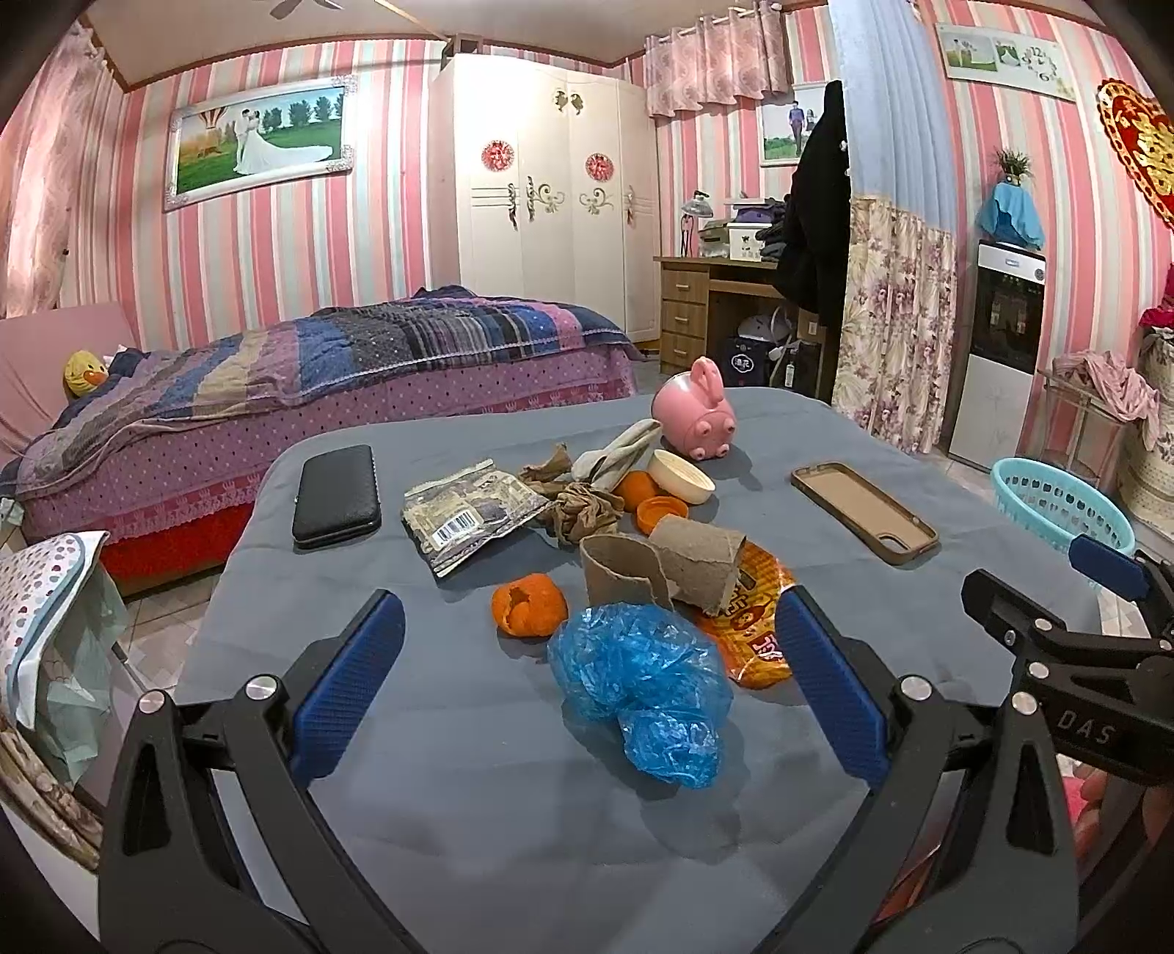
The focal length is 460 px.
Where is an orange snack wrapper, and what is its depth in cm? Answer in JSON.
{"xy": [749, 623], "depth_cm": 23.4}
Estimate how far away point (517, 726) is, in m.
0.191
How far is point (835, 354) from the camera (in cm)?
181.3
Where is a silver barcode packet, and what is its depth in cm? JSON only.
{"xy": [466, 514], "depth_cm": 31.6}
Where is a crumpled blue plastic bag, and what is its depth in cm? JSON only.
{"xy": [645, 683], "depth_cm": 17.1}
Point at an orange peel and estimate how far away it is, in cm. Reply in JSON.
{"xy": [528, 604], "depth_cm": 24.4}
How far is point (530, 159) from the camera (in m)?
2.335
